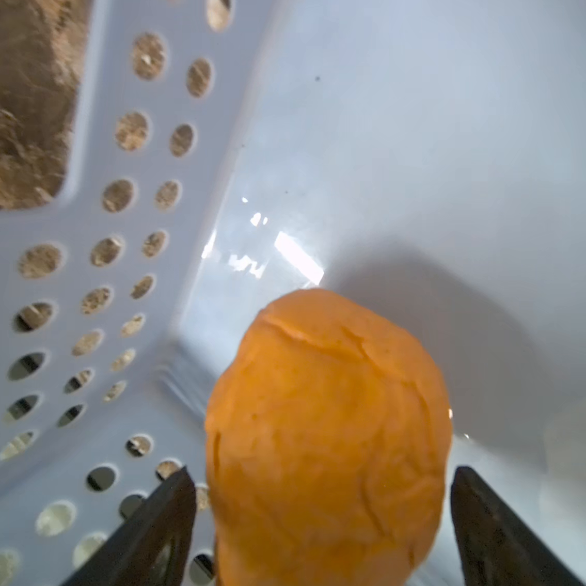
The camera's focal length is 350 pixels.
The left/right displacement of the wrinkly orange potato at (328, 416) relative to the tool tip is 0.1 centimeters to the right.
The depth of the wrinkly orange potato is 7.4 centimeters.
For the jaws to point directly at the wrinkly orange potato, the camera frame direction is up.
